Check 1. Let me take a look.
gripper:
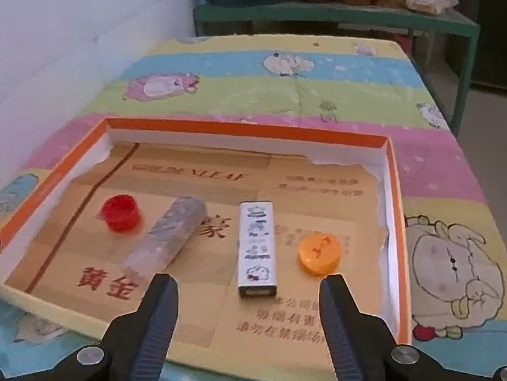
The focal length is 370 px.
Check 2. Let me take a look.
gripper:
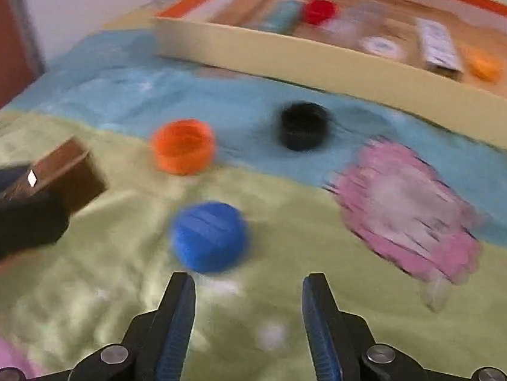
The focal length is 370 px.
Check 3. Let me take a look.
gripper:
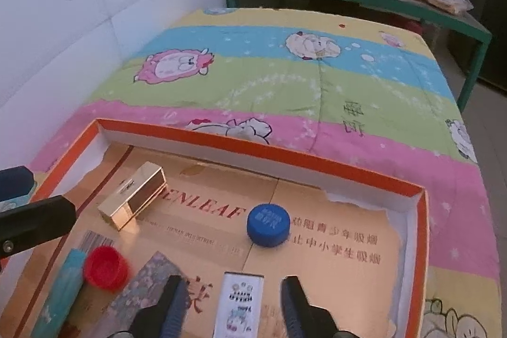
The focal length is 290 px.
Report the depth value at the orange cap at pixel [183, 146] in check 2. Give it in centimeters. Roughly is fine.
19 cm
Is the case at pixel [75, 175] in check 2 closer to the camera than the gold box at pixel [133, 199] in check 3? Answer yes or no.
Yes
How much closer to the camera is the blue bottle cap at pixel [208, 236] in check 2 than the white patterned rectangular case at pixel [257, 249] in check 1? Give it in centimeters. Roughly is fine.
11 cm
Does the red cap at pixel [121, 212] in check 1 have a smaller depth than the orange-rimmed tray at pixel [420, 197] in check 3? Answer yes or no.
No
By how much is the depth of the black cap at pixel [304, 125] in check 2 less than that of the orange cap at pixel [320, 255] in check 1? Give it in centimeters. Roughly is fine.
5 cm
